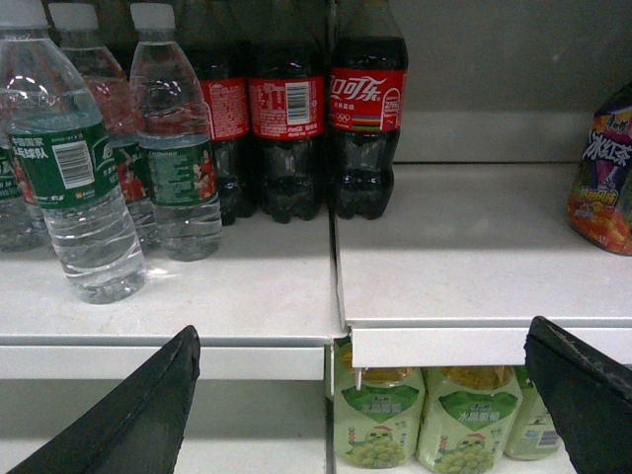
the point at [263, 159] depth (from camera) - 0.43m
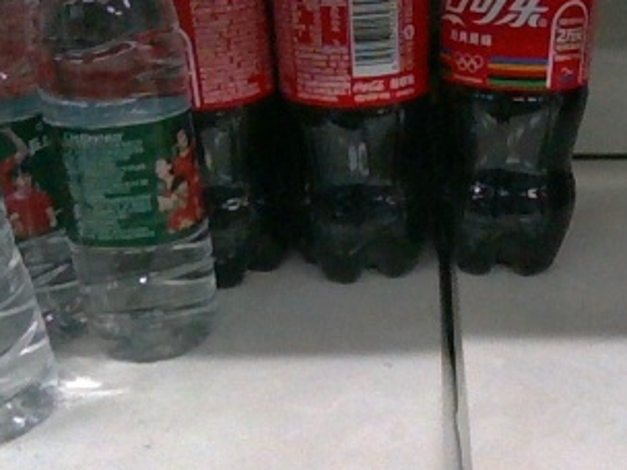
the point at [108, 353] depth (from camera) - 0.41m
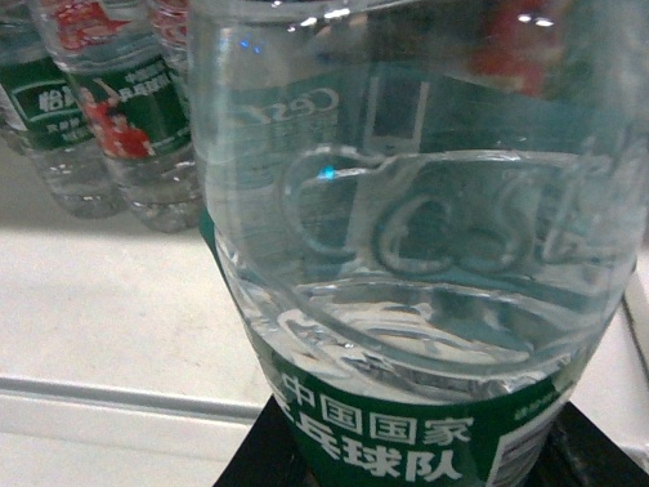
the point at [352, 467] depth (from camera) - 0.07m
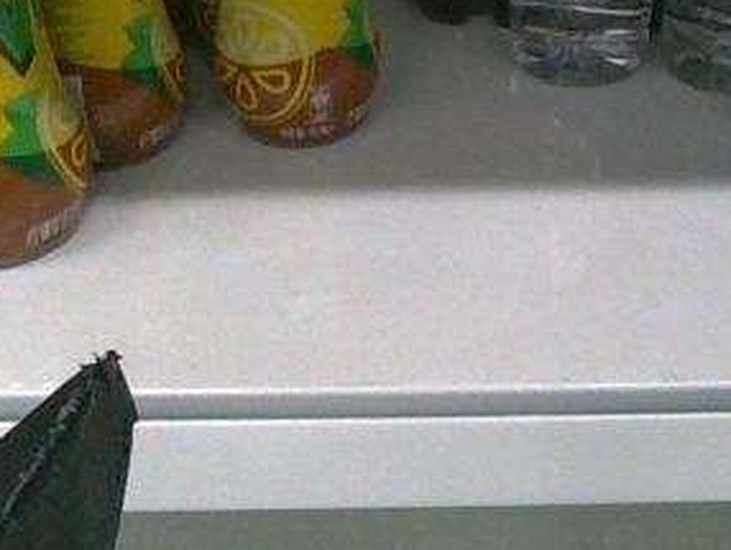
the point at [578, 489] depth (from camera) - 0.31m
